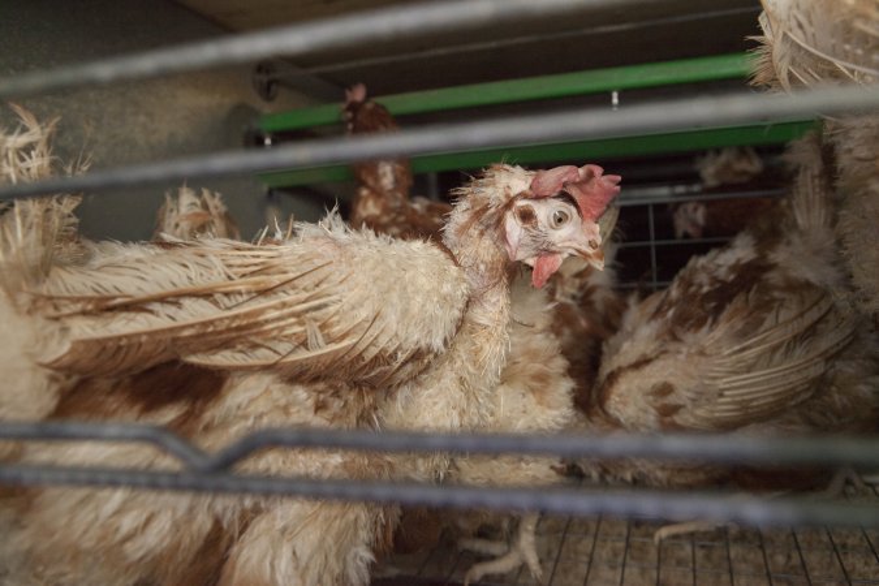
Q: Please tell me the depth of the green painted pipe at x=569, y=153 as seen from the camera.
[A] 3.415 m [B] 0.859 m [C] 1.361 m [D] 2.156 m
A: [B]
